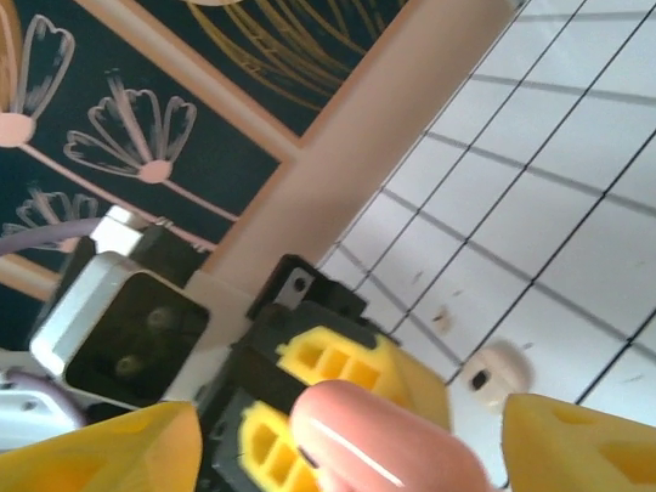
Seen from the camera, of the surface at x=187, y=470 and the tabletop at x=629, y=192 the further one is the tabletop at x=629, y=192.
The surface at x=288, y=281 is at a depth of 0.21 metres.
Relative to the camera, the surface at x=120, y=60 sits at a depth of 0.59 metres.
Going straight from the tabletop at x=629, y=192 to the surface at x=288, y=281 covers 0.35 metres.
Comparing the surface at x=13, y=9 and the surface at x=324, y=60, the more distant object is the surface at x=324, y=60.
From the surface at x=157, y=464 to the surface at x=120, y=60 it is 0.62 metres.
